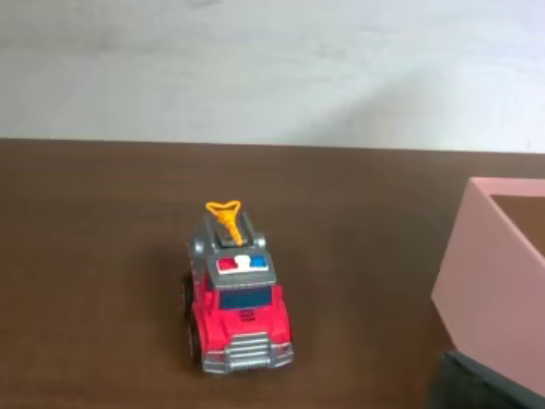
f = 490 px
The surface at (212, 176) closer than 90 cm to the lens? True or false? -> True.
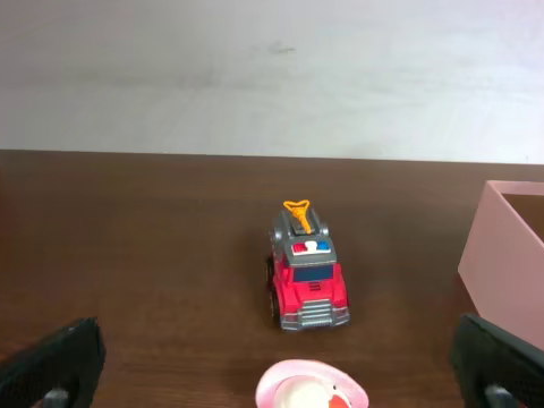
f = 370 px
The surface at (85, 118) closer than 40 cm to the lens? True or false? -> False.
